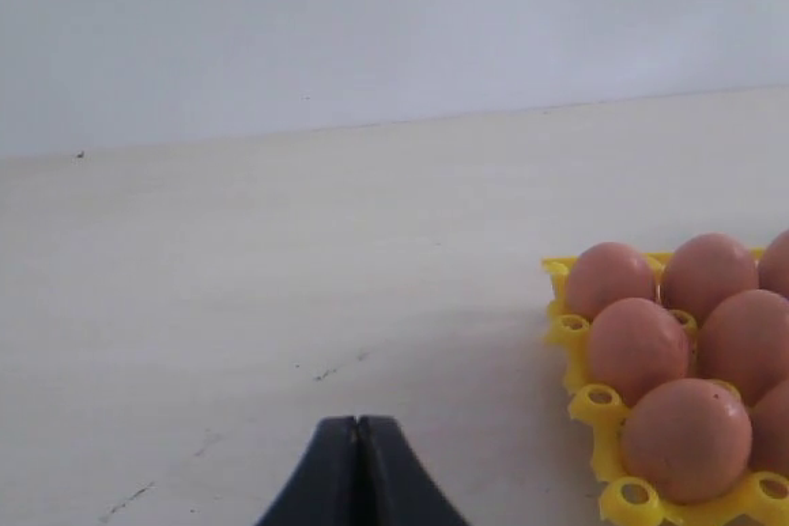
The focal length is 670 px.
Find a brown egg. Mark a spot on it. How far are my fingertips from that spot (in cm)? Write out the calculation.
Where the fingertips would meet: pixel (360, 466), depth ≈ 12.0 cm
Brown egg: pixel (687, 434), depth ≈ 24.1 cm
Forward = object depth − fingertip depth = 24.1 − 12.0 = 12.1 cm
Right of the fingertips ≈ 11.8 cm
Down from the fingertips ≈ 2.0 cm
Straight-line distance = √(forward² + right² + down²) = √(12.1² + 11.8² + 2.0²) = 17.0 cm
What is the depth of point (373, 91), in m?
0.645
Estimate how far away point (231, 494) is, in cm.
31.5
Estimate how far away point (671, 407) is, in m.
0.246
